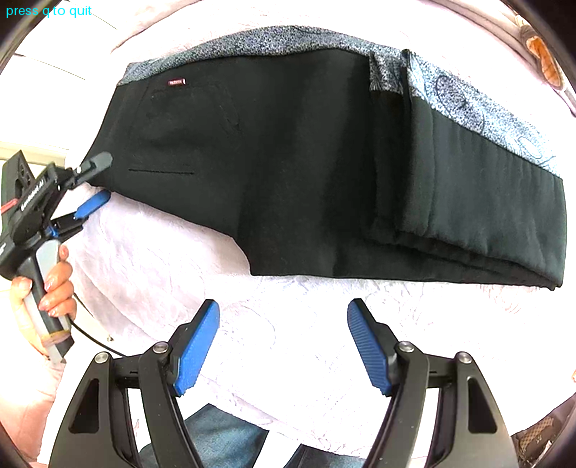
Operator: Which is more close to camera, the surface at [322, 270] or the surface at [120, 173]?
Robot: The surface at [322, 270].
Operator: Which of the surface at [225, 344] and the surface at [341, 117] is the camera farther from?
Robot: The surface at [225, 344].
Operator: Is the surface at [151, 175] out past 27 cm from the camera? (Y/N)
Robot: N.
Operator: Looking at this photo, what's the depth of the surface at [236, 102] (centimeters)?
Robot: Roughly 16.1 cm.
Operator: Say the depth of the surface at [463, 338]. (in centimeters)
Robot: Roughly 14.3 cm.
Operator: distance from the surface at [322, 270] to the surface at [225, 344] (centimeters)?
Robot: Roughly 11.8 cm.
